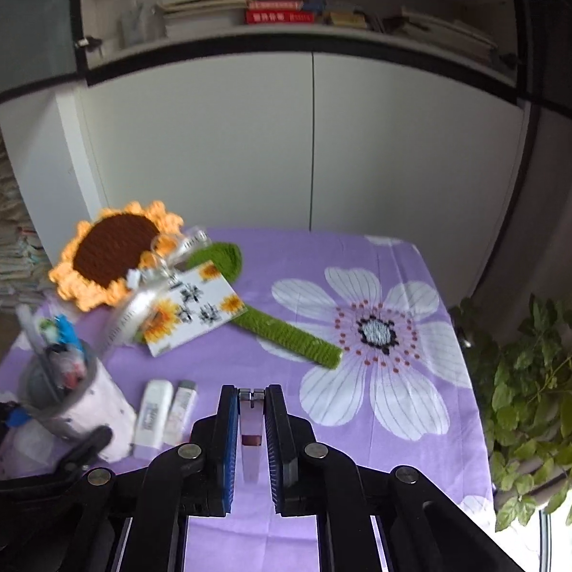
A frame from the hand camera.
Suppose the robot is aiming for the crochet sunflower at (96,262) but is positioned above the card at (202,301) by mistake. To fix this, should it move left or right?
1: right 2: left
2
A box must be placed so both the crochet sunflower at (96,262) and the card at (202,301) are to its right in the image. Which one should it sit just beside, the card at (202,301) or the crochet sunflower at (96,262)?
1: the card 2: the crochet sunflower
2
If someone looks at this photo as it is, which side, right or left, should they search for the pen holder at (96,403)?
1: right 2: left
2
